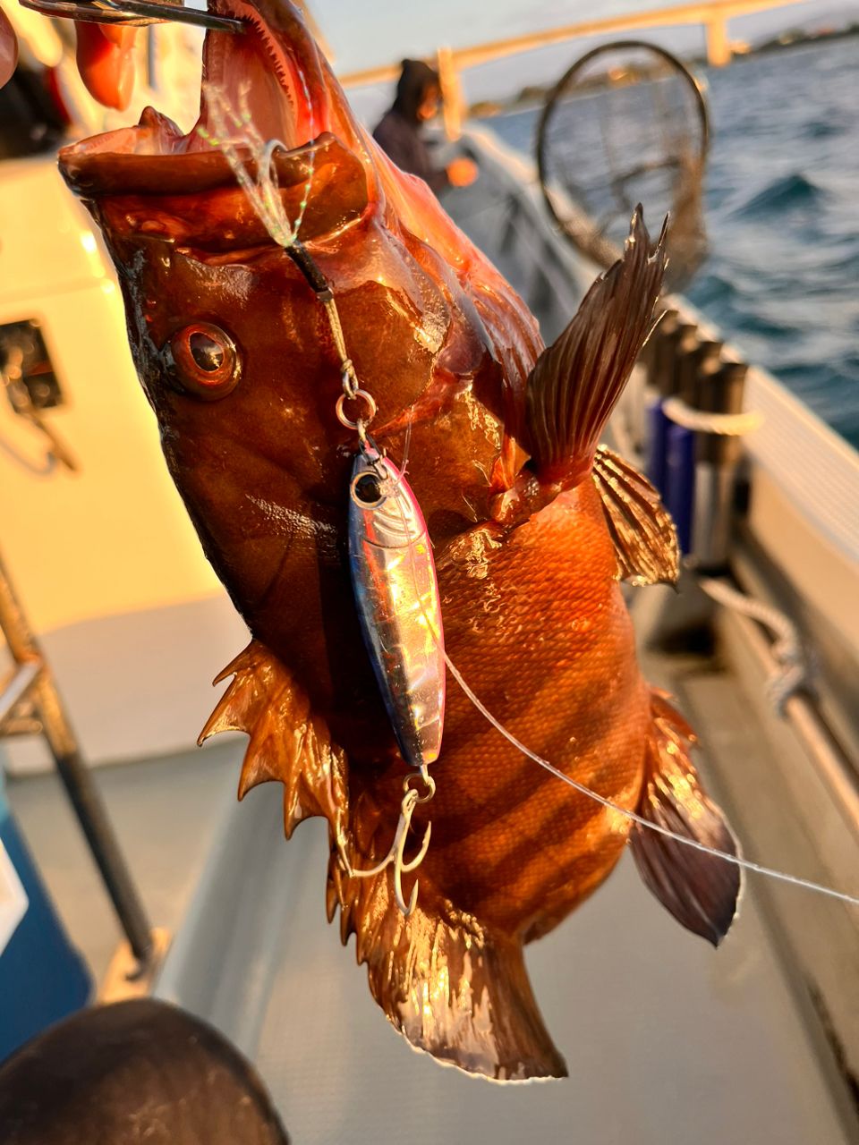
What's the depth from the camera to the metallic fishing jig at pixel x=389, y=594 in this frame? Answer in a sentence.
The metallic fishing jig at pixel x=389, y=594 has a depth from the camera of 17.7 centimetres.

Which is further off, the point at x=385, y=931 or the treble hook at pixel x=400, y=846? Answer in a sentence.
For the point at x=385, y=931 versus the treble hook at pixel x=400, y=846, the deeper object is the point at x=385, y=931.

